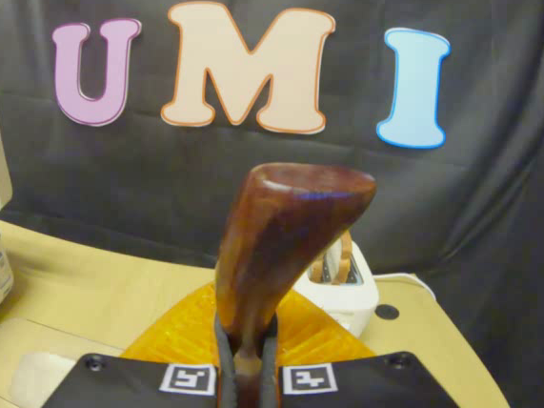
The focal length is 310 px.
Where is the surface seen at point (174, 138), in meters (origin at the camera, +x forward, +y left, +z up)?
(0.623, 0.212, 0.158)

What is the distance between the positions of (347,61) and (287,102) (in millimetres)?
166

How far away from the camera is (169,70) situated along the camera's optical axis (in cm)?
56.0

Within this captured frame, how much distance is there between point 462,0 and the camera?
19.12 inches

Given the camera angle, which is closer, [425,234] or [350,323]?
[350,323]

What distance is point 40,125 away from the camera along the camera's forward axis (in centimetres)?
60.4

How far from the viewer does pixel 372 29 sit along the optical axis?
52.7 centimetres

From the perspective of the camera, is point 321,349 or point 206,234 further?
point 206,234

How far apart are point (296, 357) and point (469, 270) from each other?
2.832 feet

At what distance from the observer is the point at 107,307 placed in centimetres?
45.5

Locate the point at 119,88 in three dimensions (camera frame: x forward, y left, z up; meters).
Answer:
(0.575, 0.345, 0.288)

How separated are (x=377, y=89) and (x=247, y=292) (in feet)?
2.043

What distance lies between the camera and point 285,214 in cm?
6.7

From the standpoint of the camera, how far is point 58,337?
349 millimetres

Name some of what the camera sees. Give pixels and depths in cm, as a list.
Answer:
- spoon bowl (296, 234): 7.0 cm

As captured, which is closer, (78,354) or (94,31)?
(78,354)

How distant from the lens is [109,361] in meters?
0.068

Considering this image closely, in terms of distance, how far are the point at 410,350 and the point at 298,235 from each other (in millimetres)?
537
